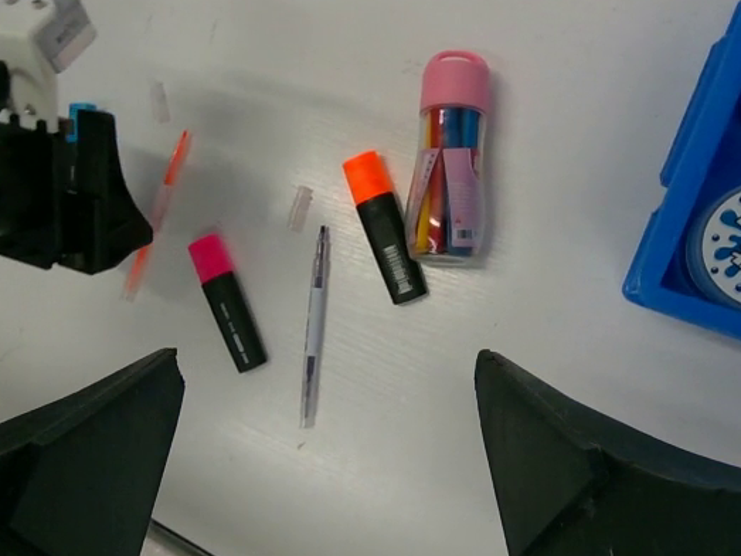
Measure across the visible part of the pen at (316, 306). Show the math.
Physical span ≈ 14.6 cm
Endpoints: (306, 428), (324, 226)
Span in pixels = √((324 − 306)² + (428 − 226)²) = 203 px
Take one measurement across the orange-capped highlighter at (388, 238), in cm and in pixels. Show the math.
Physical span ≈ 10.4 cm
Endpoints: (360, 155), (409, 301)
Span in pixels = √((409 − 360)² + (301 − 155)²) = 154 px
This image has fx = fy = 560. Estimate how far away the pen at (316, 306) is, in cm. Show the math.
Distance = focal length × physical span / span in pixels = 560 × 14.6 / 203 = 40.3 cm
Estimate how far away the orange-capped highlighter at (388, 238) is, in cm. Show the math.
Distance = focal length × physical span / span in pixels = 560 × 10.4 / 154 = 37.8 cm
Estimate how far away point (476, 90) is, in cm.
33.6
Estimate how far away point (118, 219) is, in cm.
37.1
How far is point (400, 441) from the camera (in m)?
0.379
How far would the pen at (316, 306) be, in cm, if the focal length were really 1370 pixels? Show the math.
Distance = focal length × physical span / span in pixels = 1370 × 14.6 / 203 = 98.5 cm
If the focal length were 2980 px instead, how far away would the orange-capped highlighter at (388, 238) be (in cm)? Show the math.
Distance = focal length × physical span / span in pixels = 2980 × 10.4 / 154 = 201.2 cm
